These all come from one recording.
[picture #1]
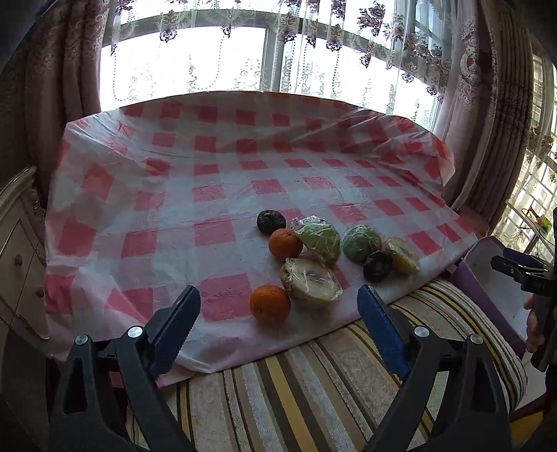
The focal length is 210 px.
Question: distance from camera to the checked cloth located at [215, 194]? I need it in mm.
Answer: Roughly 371mm from the viewpoint.

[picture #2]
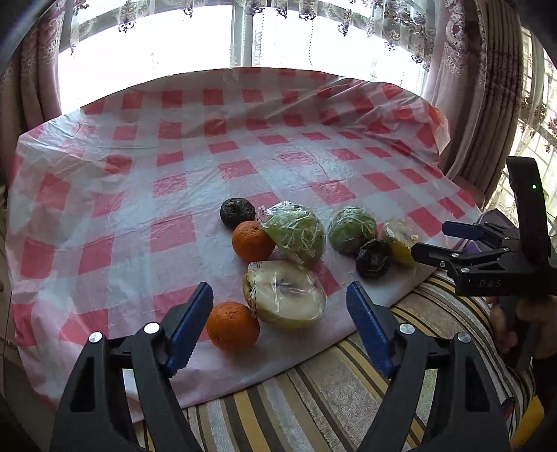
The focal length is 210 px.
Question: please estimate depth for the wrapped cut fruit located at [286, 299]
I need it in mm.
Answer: Estimated at 143mm.

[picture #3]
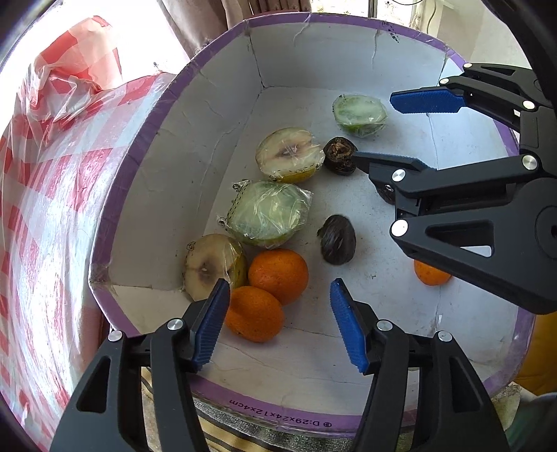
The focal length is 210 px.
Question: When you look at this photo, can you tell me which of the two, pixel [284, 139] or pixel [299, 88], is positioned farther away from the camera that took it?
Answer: Pixel [299, 88] is the more distant one.

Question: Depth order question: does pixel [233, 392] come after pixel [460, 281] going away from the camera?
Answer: No.

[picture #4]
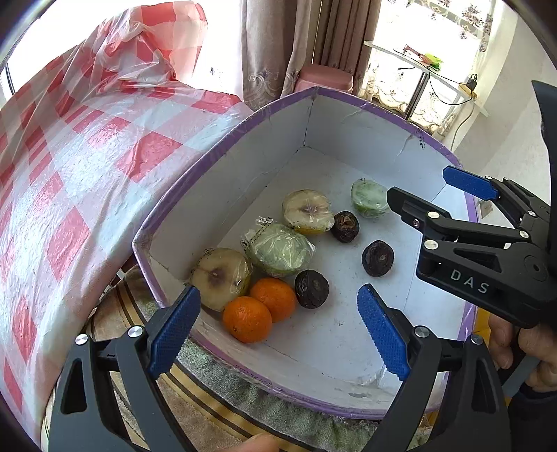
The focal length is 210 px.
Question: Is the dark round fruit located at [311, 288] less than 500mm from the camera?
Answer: Yes.

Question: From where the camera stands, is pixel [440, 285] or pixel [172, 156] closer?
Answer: Closer: pixel [440, 285]

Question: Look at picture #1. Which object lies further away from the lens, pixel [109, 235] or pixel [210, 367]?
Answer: I'd go with pixel [109, 235].

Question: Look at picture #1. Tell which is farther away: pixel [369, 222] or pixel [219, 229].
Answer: Pixel [369, 222] is further.

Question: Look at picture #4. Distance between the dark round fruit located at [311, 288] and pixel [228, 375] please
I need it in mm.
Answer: Looks like 118mm.

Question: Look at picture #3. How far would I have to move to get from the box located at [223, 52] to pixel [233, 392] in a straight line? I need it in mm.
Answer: Estimated: 265mm.

